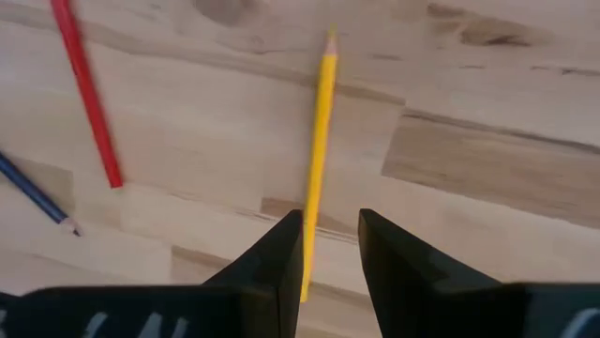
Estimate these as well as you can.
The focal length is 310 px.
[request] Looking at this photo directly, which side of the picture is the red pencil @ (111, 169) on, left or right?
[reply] left
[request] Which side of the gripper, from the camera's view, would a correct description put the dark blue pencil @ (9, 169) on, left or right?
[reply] left
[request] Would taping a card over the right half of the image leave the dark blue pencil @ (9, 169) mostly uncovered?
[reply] yes
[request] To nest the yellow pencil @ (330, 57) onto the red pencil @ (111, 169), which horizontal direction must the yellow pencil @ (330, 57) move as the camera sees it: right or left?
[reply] left
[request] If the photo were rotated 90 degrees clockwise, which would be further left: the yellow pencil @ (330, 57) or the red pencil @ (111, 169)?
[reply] the red pencil
